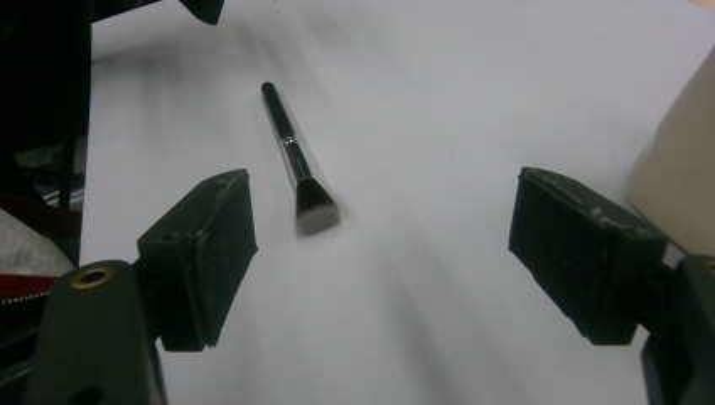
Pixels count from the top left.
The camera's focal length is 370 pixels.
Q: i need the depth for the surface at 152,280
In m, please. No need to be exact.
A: 0.07
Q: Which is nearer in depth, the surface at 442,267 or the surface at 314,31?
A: surface at 442,267
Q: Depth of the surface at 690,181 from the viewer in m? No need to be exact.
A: 0.15
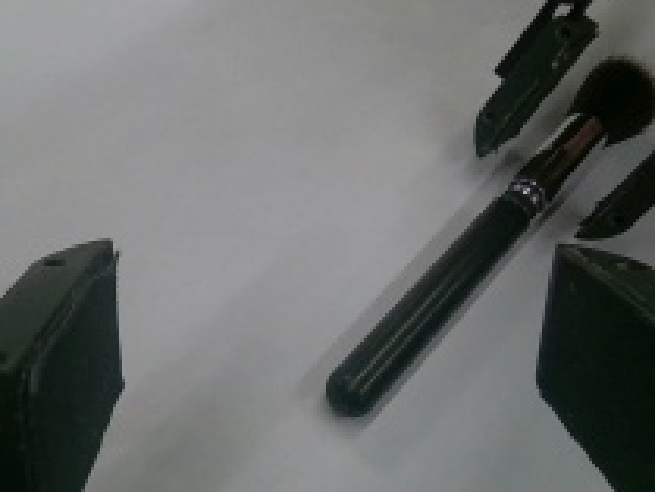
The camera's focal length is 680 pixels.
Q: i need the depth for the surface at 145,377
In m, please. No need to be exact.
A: 0.14
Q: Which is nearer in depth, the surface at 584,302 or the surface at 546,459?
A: surface at 584,302
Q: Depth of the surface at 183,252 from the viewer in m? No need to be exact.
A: 0.16
